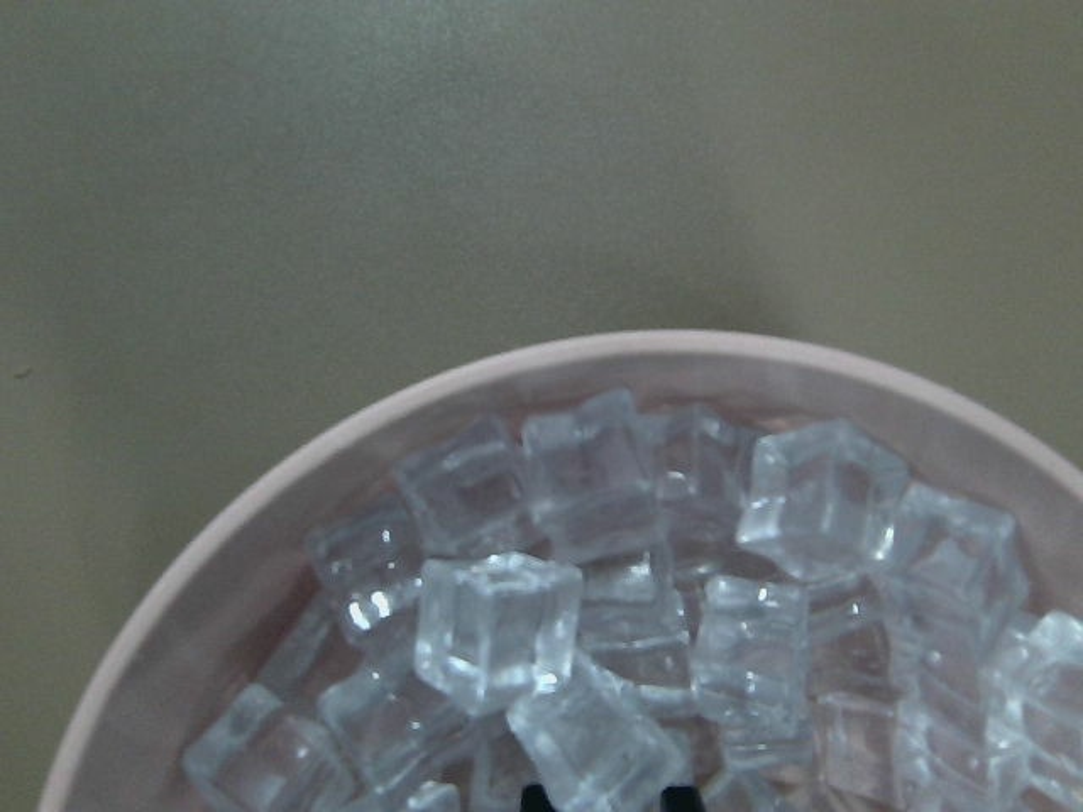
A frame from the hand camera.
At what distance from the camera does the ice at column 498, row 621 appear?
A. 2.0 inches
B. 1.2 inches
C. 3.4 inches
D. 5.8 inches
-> D.
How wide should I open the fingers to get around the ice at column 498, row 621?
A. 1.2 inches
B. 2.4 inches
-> A.
